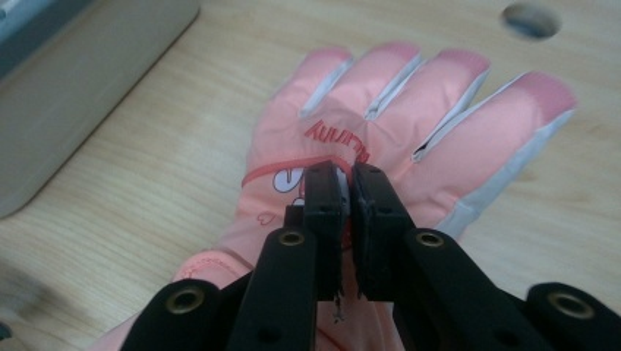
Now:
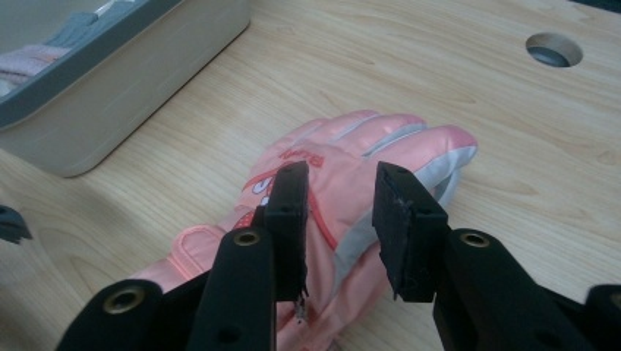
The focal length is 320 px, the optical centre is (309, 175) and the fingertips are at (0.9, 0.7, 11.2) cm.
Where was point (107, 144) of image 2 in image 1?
[39, 173]
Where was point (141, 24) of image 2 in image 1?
[63, 20]
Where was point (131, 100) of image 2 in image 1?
[63, 117]
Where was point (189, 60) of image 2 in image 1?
[132, 61]
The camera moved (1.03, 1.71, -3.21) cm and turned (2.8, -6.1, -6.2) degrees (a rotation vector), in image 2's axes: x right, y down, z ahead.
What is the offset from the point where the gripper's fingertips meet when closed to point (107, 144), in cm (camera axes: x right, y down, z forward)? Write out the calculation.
Same point in image 1: (39, 173)
Lens distortion: small
Without the rotation = (39, 173) rotated by (-2.8, 6.1, 6.2) degrees = (94, 163)
Disparity in y = 163 − 144 = 19 px
Pixels from centre = 163 − 175 = -12 px
Depth = (focal length × move down − pixels from centre × move ahead) / disparity = (320 × 1.71 − (-12) × (-3.21)) / 19 = (547.2 − 38.52) / 19 = 508.68 / 19 = 26.8 cm
Right of the camera ≈ -17.2 cm
Down from the camera ≈ -2.6 cm
From the fingertips = (right, down, depth) − fingertips = (-17.2, -2.6, 26.8) − (0.9, 0.7, 11.2) = (-18.1, -3.3, 15.6) cm
If I closed now, would that point be between the fingertips? no
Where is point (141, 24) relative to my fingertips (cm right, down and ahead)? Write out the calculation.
Same point in image 1: (63, 20)
Lens distortion: small
Without the rotation = (63, 20) rotated by (-2.8, 6.1, 6.2) degrees = (133, 27)
Disparity in x = 133 − 141 = -8 px, too small to triangulate
Depth ≈ 22.9 cm
Right of the camera ≈ -12.2 cm
Down from the camera ≈ -11.0 cm
From the fingertips = (right, down, depth) − fingertips = (-12.2, -11.0, 22.9) − (0.9, 0.7, 11.2) = (-13.1, -11.7, 11.7) cm
If I closed now, would that point be between the fingertips? no
